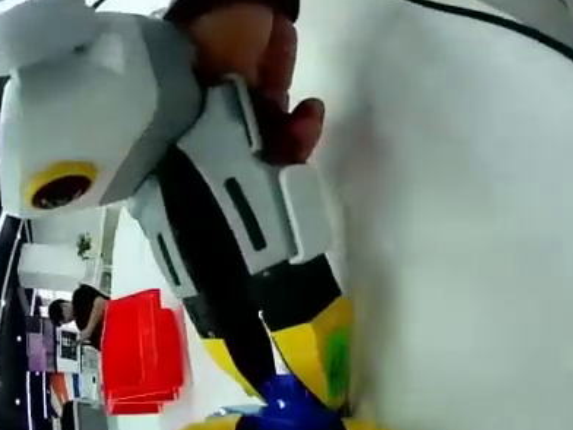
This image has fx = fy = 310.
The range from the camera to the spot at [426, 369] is 94mm.
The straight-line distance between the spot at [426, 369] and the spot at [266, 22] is 154mm.
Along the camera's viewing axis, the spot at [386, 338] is 112mm out.
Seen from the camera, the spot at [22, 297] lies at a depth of 4279mm.
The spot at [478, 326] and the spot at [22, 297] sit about 6873mm from each other.
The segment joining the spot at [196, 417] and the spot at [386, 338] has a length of 230mm.
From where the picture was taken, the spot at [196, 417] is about 239mm away.
